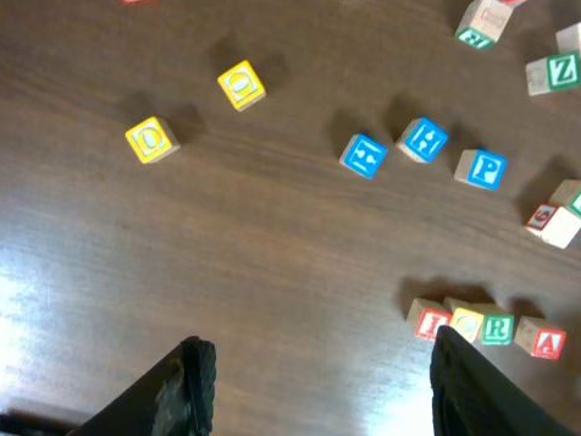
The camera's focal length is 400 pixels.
### Horizontal alignment with the block at pixel x=153, y=141 requires moving which way, left or right?
Left

### whats the distance to the blue-faced cube at pixel x=364, y=155 from the gripper fingers
I need it in inches. No need to be exact.
Roughly 11 inches

### How far does the TCP still need to travel forward to reach the level of the block at pixel x=153, y=141 (inches)? No need to be exact.
Roughly 10 inches

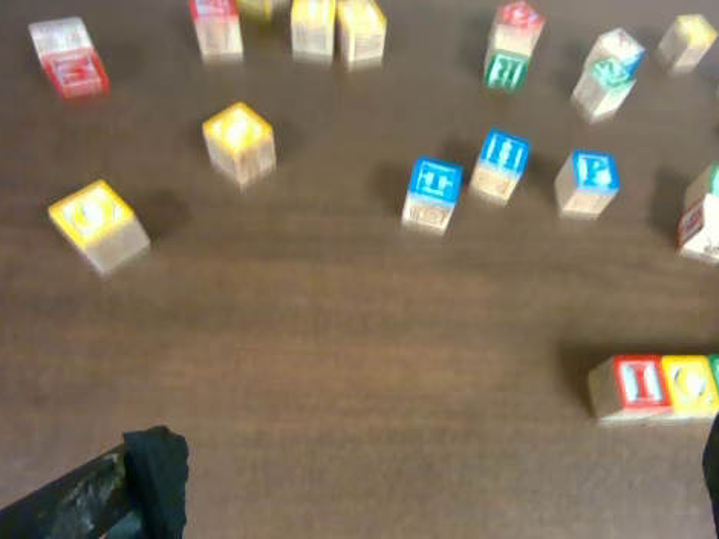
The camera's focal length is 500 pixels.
### Horizontal alignment with the blue-faced cube at pixel x=588, y=181 requires moving which way, left or right?
Right

### whats the distance to the yellow block at pixel x=91, y=213 from the gripper fingers
I need it in inches. No need to be exact.
Roughly 10 inches

### How far does the TCP still need to travel forward to reach the level of the blue-faced cube at pixel x=588, y=181 (inches)? No need to be exact.
Roughly 10 inches

